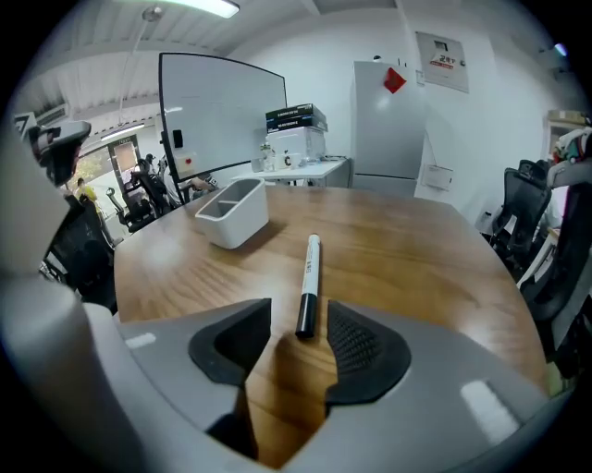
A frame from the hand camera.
Input: From the camera, how far is the spot at (412, 139)? Reply in plain English.
Output: The z-distance from the camera to the spot at (412, 139) is 693 millimetres.
Input: how much behind the spot at (324, 311) is the spot at (417, 151)
Reply in plain English.
Output: How much farther the spot at (417, 151) is than the spot at (324, 311) from the camera: 598 millimetres.
Input: Please identify which of the spot at (424, 216) and the spot at (321, 303) is nearest the camera. Reply in plain English.
Output: Of the spot at (424, 216) and the spot at (321, 303), the shallower in depth is the spot at (321, 303).
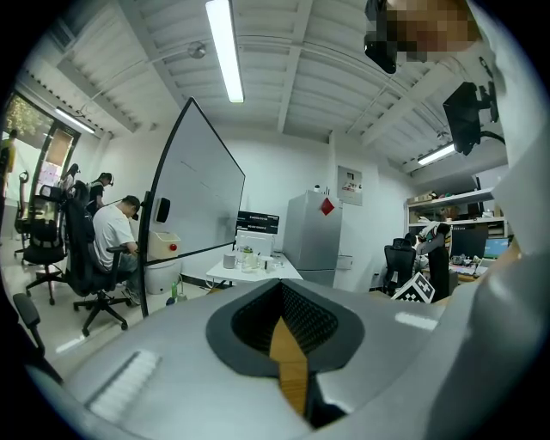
Input: From the camera, how far is the spot at (267, 113)? Reply in plain English.
Output: The z-distance from the camera to the spot at (267, 113) is 1805 millimetres.
Input: how much behind the spot at (241, 223) is the spot at (235, 112)
Reply in plain English.
Output: How much farther the spot at (235, 112) is than the spot at (241, 223) from the camera: 715 millimetres.
Input: Please identify which of the spot at (285, 155) and the spot at (342, 274) is nearest the camera. Reply in plain English.
Output: Of the spot at (285, 155) and the spot at (342, 274), the shallower in depth is the spot at (342, 274).
